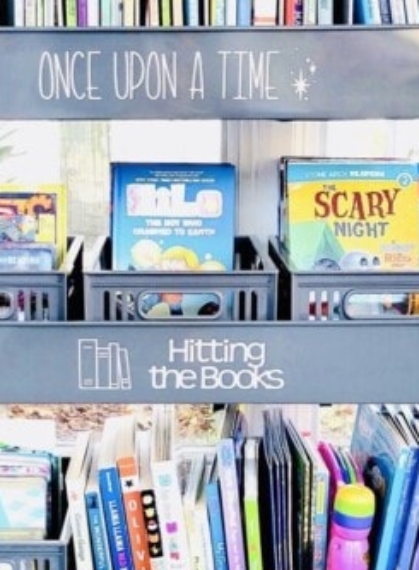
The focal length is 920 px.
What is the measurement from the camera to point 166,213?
1285 millimetres

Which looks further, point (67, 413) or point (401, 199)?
point (67, 413)

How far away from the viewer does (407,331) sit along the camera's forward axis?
1.20 metres

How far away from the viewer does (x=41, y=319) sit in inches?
47.2

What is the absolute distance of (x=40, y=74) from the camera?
113cm

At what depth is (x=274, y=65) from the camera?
3.75 feet

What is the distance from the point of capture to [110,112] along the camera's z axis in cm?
115

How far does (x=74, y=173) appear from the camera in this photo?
169 centimetres

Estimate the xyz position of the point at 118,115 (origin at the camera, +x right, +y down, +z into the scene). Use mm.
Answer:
(-114, -213, 1149)

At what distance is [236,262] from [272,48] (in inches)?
16.1

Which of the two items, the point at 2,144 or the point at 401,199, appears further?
the point at 2,144

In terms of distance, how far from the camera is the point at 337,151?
1710 mm

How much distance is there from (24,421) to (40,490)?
0.17 m

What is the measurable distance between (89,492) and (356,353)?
42 cm

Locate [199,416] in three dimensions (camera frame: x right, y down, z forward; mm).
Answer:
(-20, 256, 1806)

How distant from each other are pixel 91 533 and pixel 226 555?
0.64 ft

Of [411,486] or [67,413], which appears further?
[67,413]

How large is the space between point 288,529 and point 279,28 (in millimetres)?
689

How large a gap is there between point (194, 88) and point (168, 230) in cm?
23

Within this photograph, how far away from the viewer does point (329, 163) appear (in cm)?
130

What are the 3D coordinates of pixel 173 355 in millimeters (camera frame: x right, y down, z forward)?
(-47, 91, 1196)
